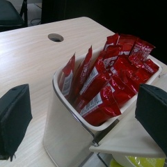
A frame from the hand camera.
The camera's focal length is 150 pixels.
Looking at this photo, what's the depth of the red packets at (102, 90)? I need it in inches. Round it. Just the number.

5

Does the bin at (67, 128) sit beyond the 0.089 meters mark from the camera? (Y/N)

Y

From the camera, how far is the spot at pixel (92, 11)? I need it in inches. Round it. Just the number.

47

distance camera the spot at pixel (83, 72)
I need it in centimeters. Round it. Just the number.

15

